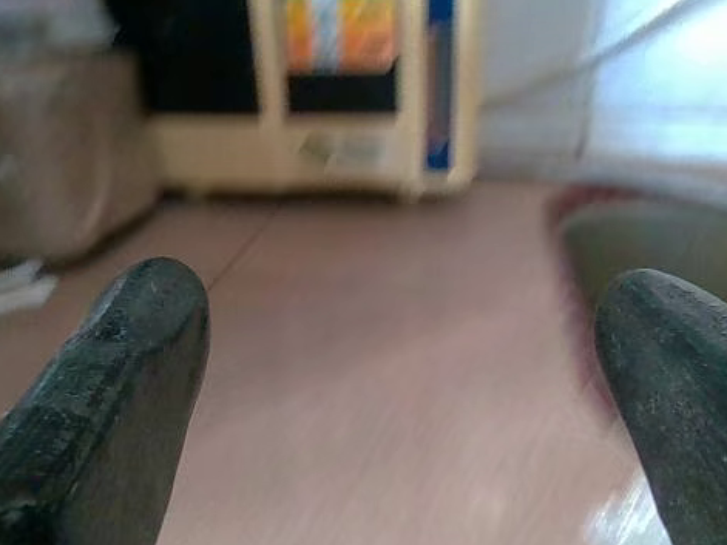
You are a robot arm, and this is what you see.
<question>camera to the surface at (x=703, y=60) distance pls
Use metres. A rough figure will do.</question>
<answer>0.49 metres</answer>
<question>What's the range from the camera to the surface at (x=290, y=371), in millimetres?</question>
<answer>266 millimetres</answer>
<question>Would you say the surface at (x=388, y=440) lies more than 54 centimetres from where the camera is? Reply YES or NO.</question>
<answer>NO</answer>
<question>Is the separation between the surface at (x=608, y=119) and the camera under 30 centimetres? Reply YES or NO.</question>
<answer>NO</answer>
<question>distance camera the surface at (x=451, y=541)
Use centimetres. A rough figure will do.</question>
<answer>19 centimetres</answer>
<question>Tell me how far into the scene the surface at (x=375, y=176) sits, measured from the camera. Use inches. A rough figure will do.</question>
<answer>16 inches</answer>
